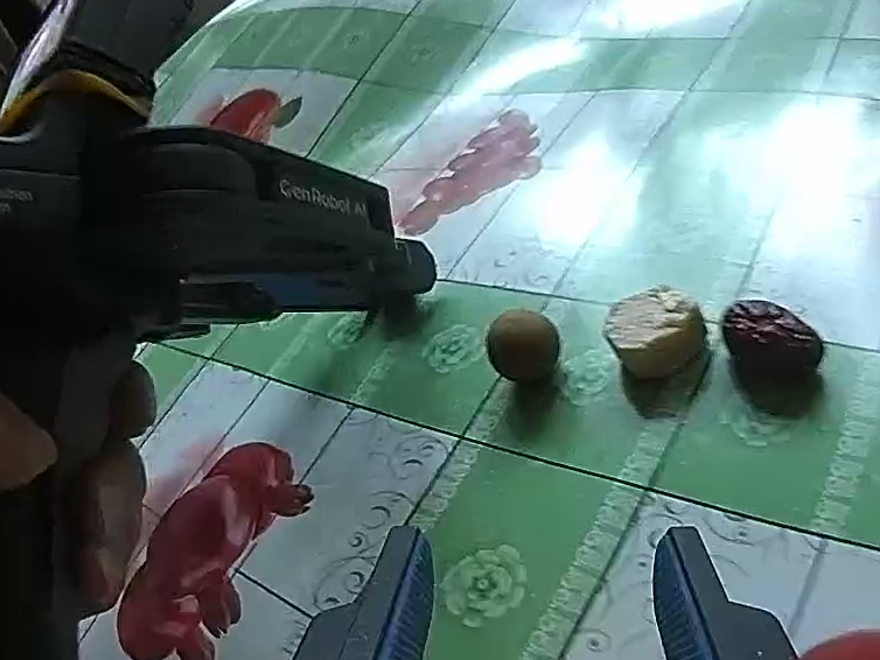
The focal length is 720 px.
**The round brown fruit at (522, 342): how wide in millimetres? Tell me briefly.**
Around 21 millimetres across.

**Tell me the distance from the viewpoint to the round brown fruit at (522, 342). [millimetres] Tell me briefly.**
205 millimetres, roughly.

